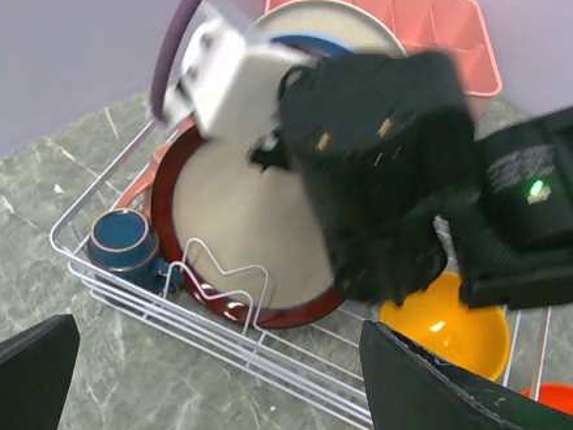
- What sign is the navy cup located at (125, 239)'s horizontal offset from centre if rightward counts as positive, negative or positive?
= negative
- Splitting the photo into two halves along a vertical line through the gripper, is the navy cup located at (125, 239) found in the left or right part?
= left
